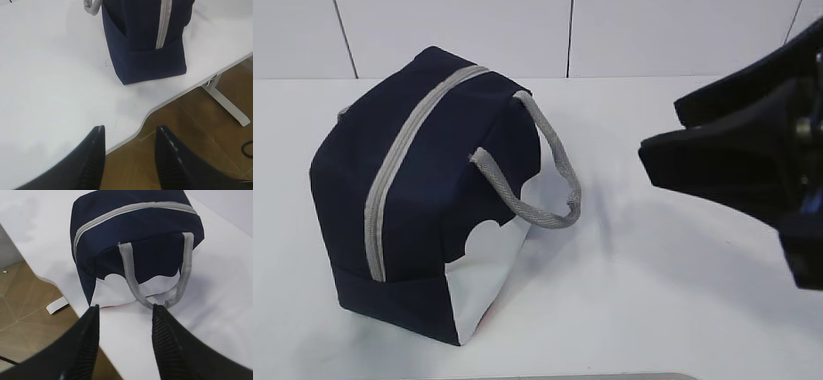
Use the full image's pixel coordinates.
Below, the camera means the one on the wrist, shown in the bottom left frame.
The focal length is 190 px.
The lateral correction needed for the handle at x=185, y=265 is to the right.
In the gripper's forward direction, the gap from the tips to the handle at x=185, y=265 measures 19cm.
